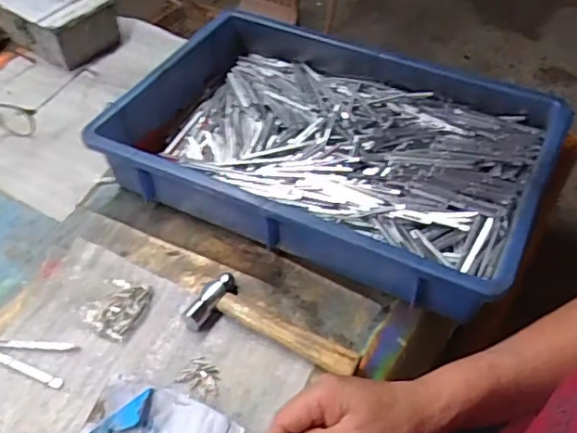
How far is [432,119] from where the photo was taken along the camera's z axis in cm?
62.5

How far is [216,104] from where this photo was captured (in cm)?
71.0

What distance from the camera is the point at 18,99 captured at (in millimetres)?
743

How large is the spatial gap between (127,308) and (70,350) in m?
0.058

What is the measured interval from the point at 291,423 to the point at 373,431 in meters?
0.053

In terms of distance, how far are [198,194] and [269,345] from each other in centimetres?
16.0

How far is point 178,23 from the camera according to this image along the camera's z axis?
1.112 metres

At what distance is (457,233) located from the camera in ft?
1.753

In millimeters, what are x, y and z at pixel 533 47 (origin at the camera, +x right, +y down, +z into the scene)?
(655, -449, 1549)

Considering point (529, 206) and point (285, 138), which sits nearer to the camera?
point (529, 206)

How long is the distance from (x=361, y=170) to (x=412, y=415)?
28.9 centimetres

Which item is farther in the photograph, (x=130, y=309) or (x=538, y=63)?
(x=538, y=63)

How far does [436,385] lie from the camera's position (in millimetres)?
380

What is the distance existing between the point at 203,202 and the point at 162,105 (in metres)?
0.160

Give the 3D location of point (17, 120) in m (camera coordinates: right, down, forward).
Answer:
(-0.314, -0.111, 0.692)

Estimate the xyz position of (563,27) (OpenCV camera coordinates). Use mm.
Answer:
(743, -510, 1567)

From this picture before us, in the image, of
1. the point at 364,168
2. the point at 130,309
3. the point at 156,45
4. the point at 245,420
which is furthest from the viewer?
the point at 156,45

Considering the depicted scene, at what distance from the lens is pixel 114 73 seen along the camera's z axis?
0.763m

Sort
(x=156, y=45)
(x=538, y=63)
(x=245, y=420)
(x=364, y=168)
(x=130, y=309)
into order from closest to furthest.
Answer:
1. (x=245, y=420)
2. (x=130, y=309)
3. (x=364, y=168)
4. (x=156, y=45)
5. (x=538, y=63)

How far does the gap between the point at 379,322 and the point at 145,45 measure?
50.7cm

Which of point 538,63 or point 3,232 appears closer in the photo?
point 3,232

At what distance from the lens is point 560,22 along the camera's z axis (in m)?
1.582

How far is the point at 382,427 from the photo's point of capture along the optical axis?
14.04 inches
